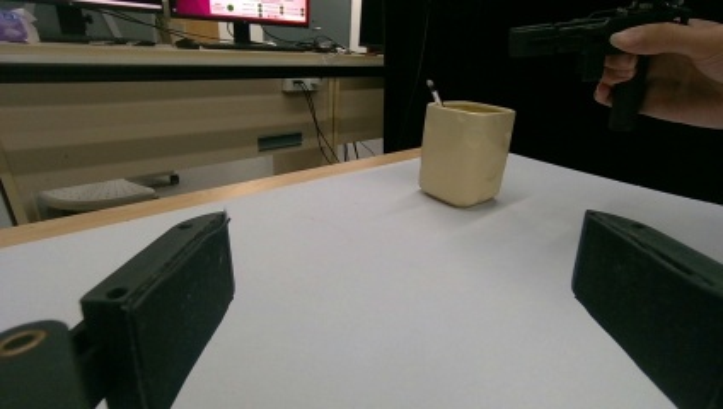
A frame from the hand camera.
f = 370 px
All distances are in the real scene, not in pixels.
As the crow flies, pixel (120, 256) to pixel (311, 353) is 0.19 m.
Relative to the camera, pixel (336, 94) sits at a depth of 1.64 m.
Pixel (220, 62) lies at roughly 1.29 m from the camera.
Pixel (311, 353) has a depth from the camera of 0.22 m.
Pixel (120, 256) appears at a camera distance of 0.30 m.
